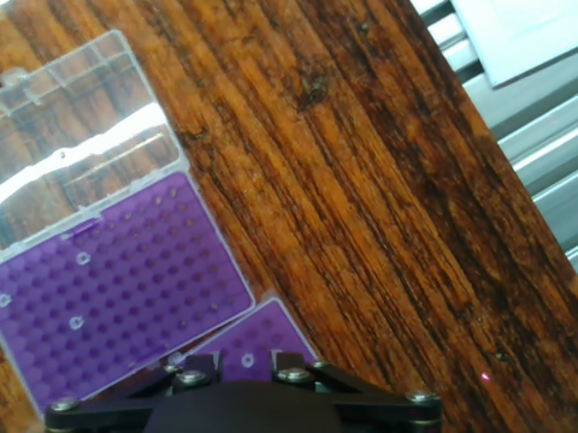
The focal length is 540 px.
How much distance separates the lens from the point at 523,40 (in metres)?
0.330

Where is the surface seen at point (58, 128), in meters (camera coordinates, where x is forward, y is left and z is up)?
(0.313, 0.136, 0.052)

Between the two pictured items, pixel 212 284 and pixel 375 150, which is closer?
pixel 212 284

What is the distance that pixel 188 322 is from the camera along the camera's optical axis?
273 mm

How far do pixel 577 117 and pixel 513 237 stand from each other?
8.1 cm

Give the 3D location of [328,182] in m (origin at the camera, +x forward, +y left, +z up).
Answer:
(0.323, -0.023, 0.020)

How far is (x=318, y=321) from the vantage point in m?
0.322

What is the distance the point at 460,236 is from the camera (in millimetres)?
328

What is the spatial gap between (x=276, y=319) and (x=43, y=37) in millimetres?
214

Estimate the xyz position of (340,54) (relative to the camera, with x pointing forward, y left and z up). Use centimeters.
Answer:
(32.5, -3.0, 9.6)

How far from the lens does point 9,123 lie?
0.309 m

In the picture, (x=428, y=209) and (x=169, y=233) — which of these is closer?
(x=169, y=233)

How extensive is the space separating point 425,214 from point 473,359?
0.089 metres

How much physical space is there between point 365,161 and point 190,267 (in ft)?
0.403

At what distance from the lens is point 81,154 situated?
314mm

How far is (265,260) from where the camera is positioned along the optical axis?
1.052ft

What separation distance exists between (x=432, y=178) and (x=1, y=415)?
0.946 feet

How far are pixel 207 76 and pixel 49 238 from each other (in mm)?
130

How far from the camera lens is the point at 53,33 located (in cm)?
31.5

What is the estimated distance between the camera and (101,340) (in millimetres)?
270
